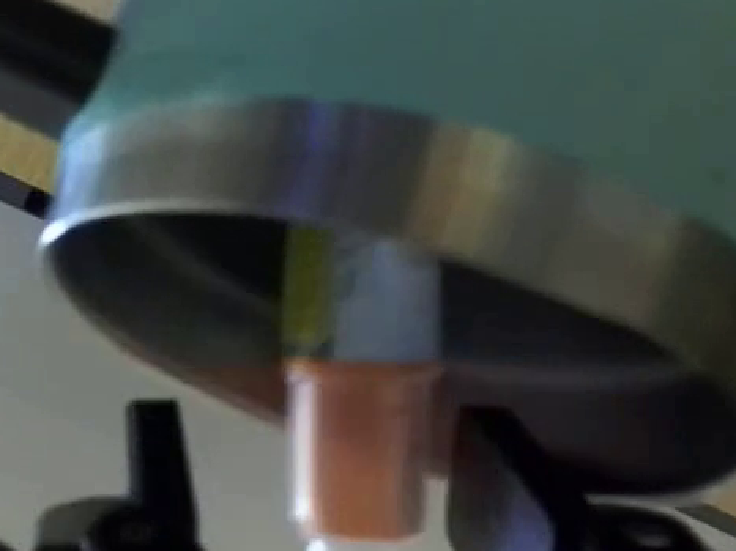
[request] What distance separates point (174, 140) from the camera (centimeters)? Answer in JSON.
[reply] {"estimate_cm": 12.5}
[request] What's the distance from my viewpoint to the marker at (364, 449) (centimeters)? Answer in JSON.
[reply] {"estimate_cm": 16.1}
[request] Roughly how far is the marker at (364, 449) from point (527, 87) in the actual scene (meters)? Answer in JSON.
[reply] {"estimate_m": 0.062}
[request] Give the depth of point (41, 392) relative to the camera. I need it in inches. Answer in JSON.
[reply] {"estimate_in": 25.4}
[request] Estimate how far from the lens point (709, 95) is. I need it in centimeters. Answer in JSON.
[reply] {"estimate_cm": 12.4}
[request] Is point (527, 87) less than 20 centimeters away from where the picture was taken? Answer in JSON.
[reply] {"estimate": true}
